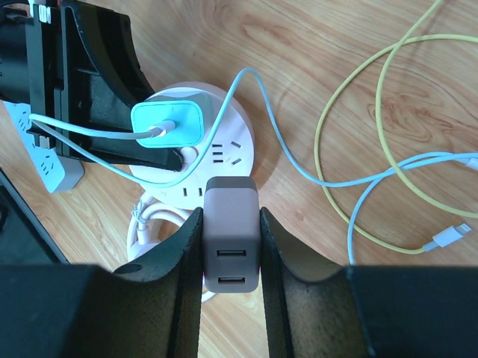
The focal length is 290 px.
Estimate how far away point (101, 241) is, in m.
0.348
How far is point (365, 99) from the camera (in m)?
0.207
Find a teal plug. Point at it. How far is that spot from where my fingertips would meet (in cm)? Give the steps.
Where the fingertips would meet: pixel (233, 217), depth ≈ 14.9 cm
Teal plug: pixel (190, 113), depth ≈ 16.5 cm
Ahead = object depth - fingertip depth = 16.5 - 14.9 = 1.6 cm
Right of the fingertips ≈ -2.5 cm
Down from the fingertips ≈ -5.7 cm
Straight-line distance = √(ahead² + right² + down²) = √(1.6² + (-2.5)² + (-5.7)²) = 6.4 cm
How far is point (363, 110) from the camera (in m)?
0.208
